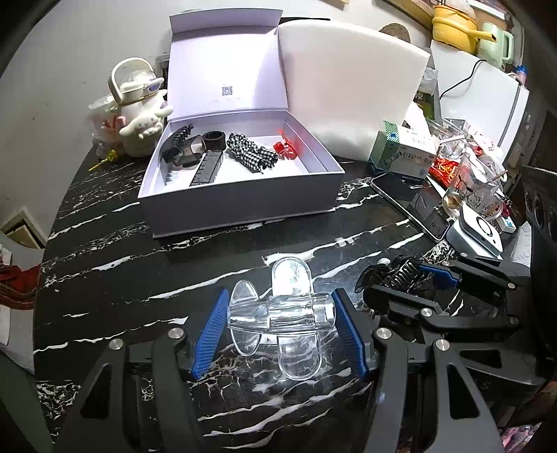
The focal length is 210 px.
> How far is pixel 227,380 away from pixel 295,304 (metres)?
0.095 meters.
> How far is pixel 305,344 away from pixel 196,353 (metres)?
0.064 meters.
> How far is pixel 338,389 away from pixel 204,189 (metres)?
0.213 meters.
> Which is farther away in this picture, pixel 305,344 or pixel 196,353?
Pixel 305,344.
